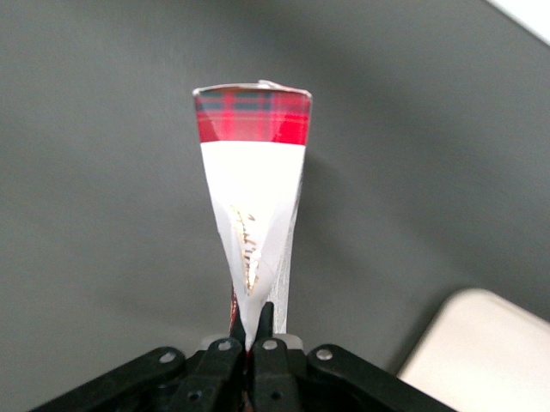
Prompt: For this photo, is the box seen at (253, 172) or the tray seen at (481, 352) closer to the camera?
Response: the box

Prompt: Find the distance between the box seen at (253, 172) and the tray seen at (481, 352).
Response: about 12.8 inches

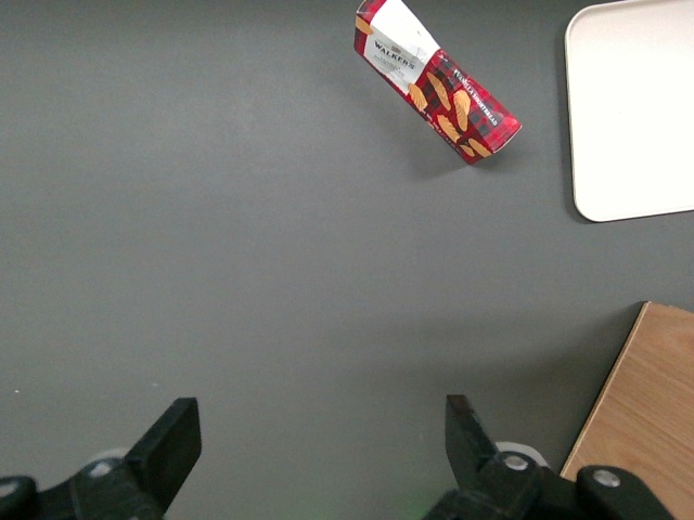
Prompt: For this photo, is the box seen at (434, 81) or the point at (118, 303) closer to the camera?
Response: the box seen at (434, 81)

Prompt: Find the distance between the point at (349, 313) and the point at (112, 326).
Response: about 13.2 inches

